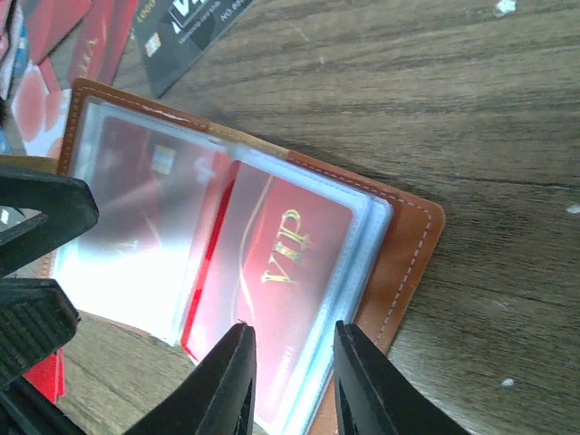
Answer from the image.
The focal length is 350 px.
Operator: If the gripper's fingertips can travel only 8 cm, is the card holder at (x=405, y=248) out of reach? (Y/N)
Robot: N
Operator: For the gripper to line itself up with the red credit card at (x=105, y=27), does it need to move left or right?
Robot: left
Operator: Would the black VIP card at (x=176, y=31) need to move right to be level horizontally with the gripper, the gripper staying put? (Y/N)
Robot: Y
